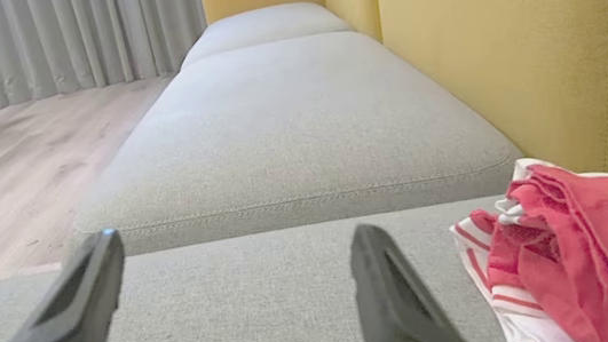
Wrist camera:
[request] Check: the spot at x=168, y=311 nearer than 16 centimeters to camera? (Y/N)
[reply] N
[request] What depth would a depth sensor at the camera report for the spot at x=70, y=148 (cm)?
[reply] 232.1 centimeters.
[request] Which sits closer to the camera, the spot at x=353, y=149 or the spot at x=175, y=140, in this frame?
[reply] The spot at x=353, y=149 is in front.
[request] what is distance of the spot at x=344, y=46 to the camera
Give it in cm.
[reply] Its depth is about 129.5 centimeters.
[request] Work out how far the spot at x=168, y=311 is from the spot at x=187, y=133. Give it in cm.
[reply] Close to 49.9 centimeters.
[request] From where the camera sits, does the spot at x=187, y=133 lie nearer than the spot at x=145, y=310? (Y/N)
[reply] N
